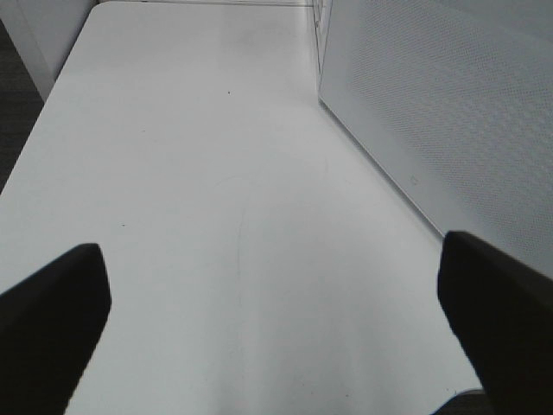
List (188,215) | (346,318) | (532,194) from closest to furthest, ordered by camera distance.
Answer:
(532,194), (346,318), (188,215)

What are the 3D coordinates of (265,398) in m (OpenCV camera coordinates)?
(-0.007, 0.161, 0.330)

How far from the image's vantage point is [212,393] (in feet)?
1.084

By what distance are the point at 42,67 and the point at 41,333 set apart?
0.565 metres

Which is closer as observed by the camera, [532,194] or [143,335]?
[532,194]

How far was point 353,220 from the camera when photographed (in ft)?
1.435

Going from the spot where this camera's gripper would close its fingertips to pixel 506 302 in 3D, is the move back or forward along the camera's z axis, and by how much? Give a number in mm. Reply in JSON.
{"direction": "back", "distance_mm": 28}

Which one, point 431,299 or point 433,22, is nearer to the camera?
point 433,22

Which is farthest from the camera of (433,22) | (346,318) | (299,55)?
(299,55)

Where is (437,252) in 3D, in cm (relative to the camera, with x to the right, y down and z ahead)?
(15.8, 6.2, 41.7)

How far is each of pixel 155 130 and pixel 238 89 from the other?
12.6cm

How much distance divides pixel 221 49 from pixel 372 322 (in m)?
0.437

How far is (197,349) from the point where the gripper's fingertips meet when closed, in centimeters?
25.9

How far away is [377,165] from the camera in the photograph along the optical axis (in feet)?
1.598

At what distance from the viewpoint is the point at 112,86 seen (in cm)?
56.2

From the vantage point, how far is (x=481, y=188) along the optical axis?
1.146 feet

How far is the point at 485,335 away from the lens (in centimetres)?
10.2

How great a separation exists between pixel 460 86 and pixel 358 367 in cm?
23.7

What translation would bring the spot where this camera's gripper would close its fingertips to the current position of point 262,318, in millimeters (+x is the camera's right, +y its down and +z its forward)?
(-11, 80, 248)

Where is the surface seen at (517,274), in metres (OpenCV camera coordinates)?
(0.053, 0.019, 0.093)

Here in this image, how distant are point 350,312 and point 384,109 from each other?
7.96 inches

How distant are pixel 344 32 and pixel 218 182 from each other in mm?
207

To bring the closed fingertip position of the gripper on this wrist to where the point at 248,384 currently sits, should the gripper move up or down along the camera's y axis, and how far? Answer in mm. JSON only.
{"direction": "down", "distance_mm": 121}

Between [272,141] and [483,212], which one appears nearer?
[483,212]

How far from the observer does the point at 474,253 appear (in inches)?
4.11

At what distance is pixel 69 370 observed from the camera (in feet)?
0.333

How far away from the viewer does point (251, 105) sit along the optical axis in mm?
548
